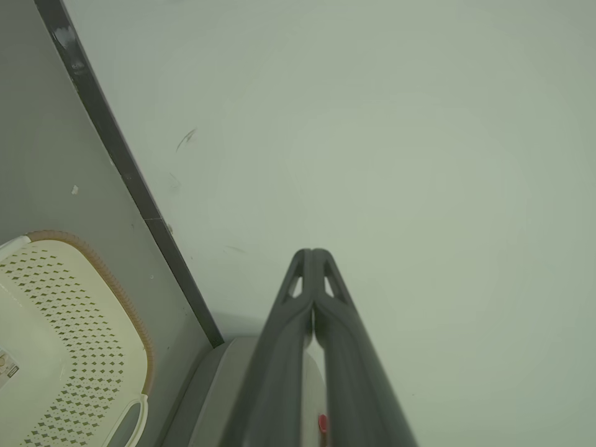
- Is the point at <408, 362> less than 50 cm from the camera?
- No
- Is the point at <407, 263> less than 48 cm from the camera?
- No
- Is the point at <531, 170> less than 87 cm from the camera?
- Yes
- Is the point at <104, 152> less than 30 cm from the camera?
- No
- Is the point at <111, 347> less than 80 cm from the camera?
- Yes
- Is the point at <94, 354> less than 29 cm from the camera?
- No
